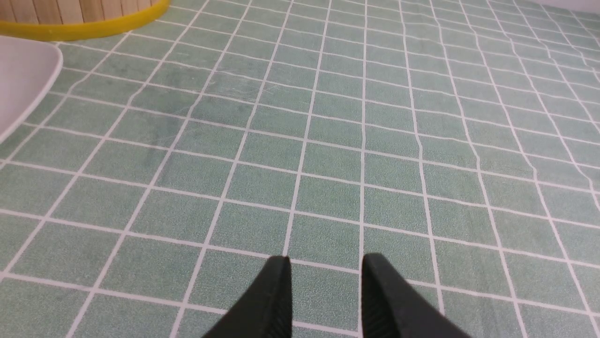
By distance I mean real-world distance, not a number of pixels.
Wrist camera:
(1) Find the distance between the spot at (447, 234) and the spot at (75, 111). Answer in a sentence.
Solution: Between the spot at (447, 234) and the spot at (75, 111), the distance is 30.0 centimeters.
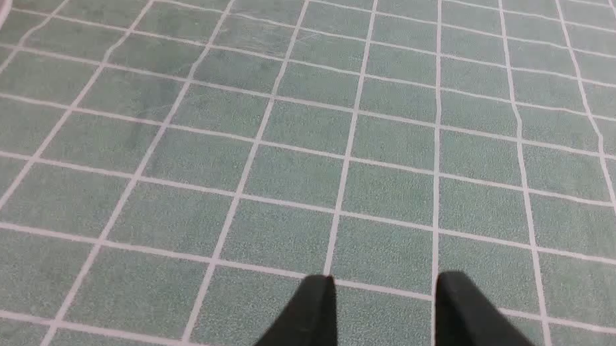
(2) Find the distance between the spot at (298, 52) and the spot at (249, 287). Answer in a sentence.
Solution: Between the spot at (298, 52) and the spot at (249, 287), the distance is 18.5 centimeters.
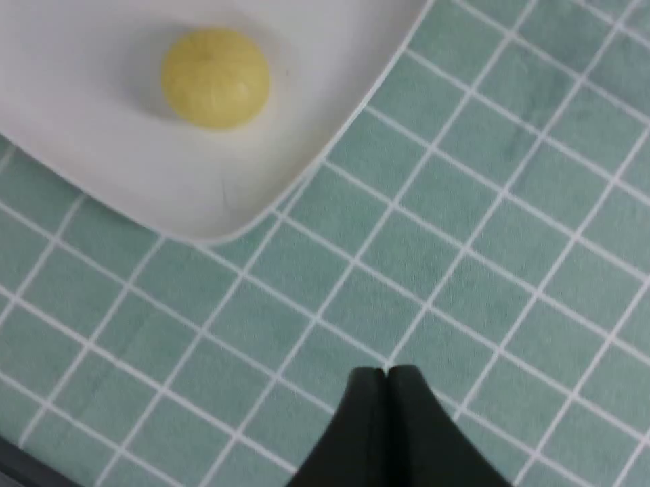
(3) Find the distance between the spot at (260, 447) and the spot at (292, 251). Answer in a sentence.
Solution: Between the spot at (260, 447) and the spot at (292, 251), the distance is 11.2 centimeters.
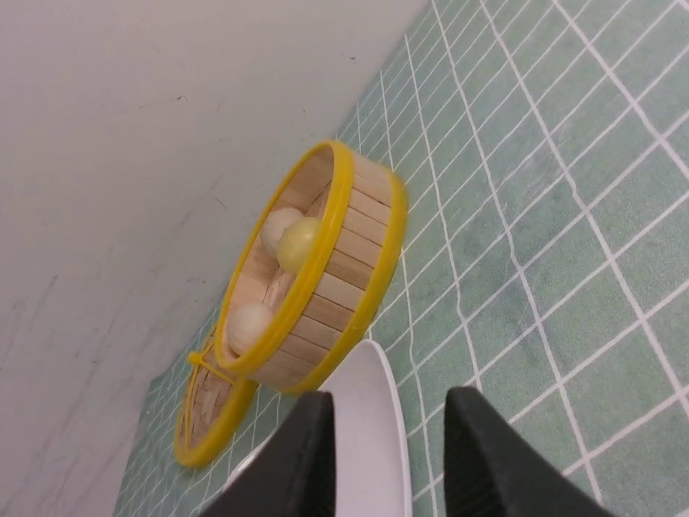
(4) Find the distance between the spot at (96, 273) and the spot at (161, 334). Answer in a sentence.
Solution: Between the spot at (96, 273) and the spot at (161, 334), the distance is 14.5 centimeters.
